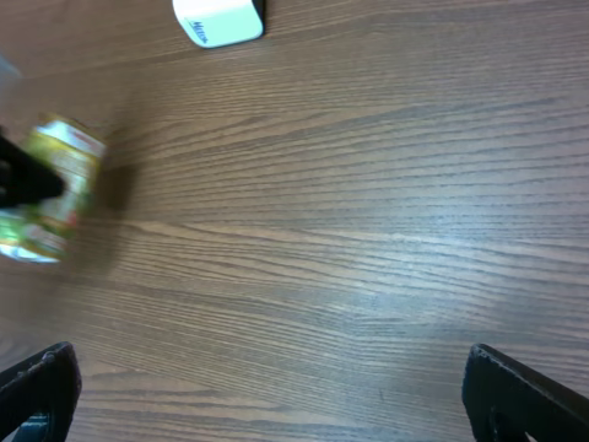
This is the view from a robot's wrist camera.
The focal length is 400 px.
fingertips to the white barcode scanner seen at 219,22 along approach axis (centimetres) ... 40.3
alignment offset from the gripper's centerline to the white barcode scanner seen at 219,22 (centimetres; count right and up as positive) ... (-5.6, 8.6)
